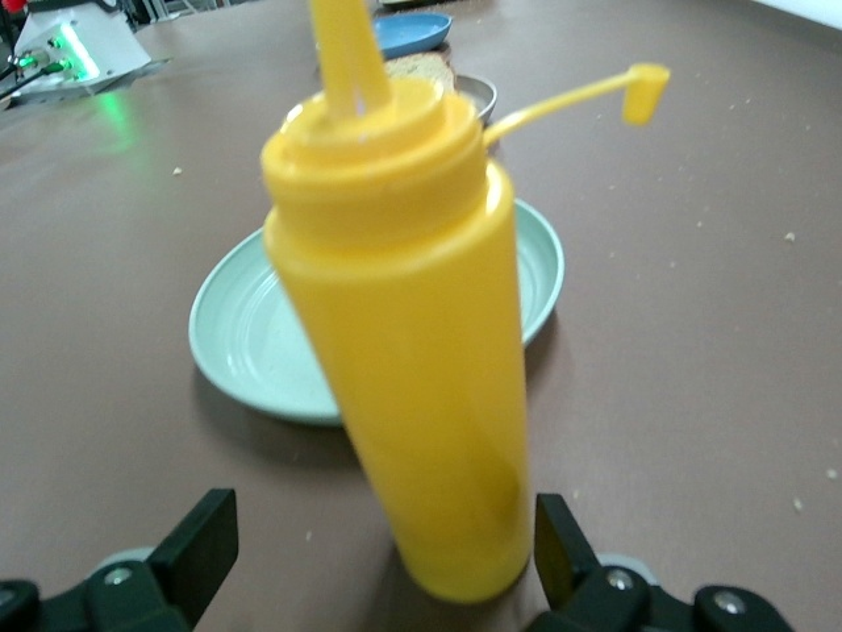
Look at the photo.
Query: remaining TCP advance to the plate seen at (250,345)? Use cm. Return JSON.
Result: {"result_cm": 10.5}
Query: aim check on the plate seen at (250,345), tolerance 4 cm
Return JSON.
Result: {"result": false}
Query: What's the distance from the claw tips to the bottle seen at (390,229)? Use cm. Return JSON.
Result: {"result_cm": 11.5}
